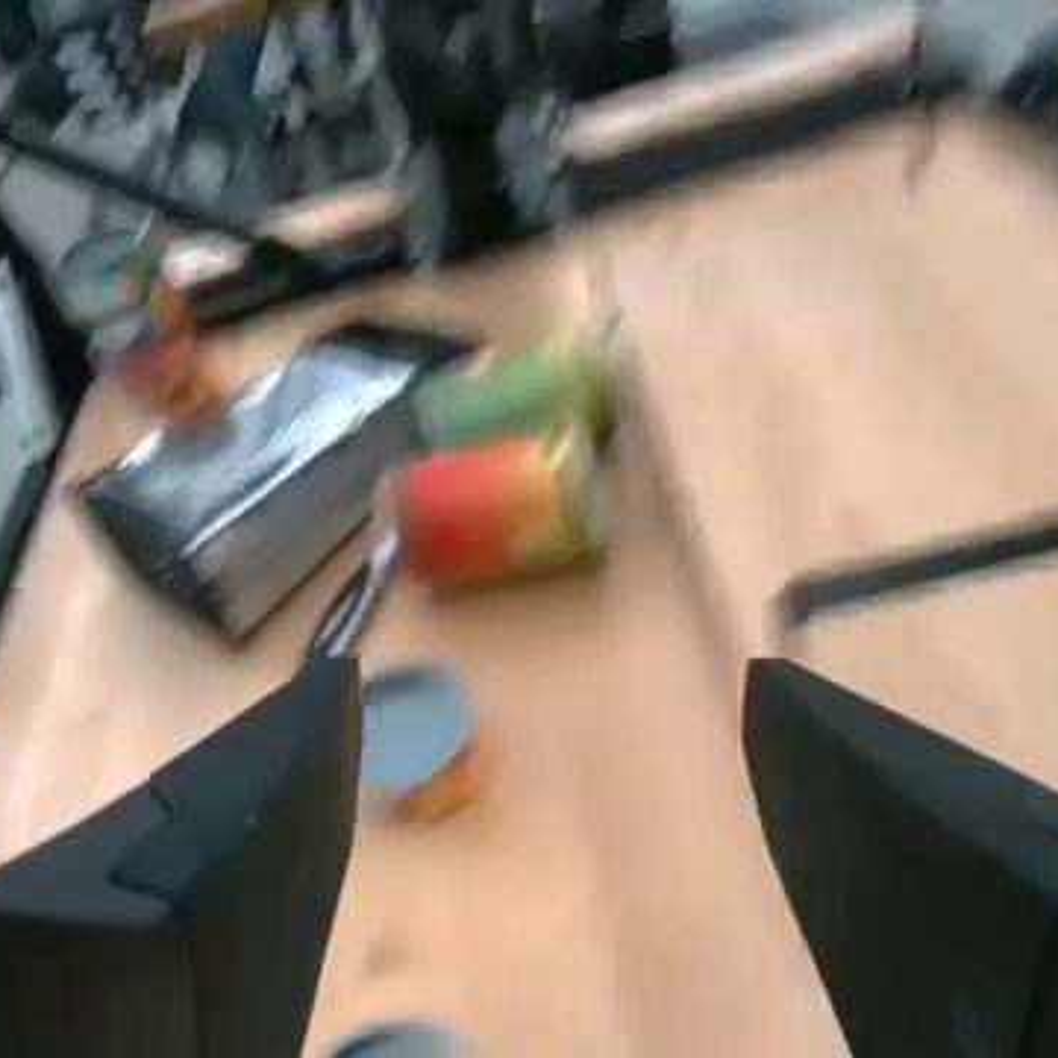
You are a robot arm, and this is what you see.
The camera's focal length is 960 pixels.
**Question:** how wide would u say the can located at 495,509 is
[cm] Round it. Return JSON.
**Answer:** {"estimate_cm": 7}

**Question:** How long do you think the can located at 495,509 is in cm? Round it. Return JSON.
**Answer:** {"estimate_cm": 10}

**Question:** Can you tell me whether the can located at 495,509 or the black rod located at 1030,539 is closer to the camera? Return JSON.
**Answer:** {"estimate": "black rod"}

